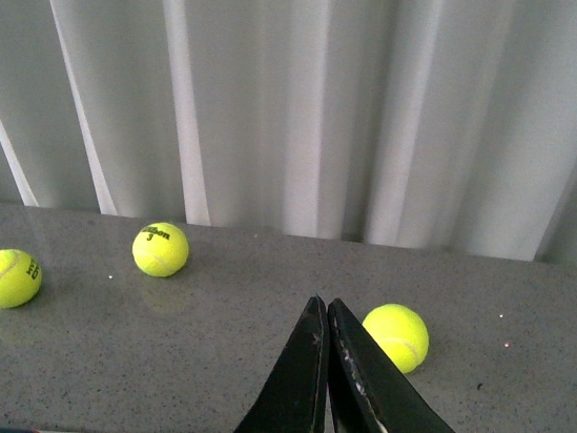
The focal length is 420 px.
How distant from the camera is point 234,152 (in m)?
0.589

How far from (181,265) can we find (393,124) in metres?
0.324

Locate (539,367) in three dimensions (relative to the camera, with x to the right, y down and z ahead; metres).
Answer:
(0.267, 0.160, 0.445)

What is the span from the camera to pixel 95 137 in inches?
22.25

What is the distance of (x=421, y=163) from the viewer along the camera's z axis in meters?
0.544

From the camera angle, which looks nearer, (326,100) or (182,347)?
(182,347)

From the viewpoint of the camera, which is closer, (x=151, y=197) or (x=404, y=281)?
(x=404, y=281)

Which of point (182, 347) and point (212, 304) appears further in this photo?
point (212, 304)

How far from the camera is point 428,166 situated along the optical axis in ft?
1.799

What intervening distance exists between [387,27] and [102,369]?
1.600 ft

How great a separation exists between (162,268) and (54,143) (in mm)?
286

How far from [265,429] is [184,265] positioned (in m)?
0.529

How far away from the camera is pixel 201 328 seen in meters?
0.475

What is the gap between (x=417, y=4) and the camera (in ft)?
1.482

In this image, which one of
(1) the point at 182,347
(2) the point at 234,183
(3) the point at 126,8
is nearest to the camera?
(1) the point at 182,347

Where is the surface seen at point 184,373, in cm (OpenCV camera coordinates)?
(-10.6, 15.9, 42.1)

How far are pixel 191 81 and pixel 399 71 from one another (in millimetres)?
250

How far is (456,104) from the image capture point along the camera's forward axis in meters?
0.508

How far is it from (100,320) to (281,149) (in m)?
0.315

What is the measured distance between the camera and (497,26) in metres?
0.464

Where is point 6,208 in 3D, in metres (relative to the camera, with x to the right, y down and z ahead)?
(-0.464, -0.013, 0.676)

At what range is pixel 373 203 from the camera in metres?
0.604

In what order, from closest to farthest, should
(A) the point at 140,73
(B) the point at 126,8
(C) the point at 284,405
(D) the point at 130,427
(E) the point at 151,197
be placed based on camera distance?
(C) the point at 284,405 < (D) the point at 130,427 < (B) the point at 126,8 < (A) the point at 140,73 < (E) the point at 151,197
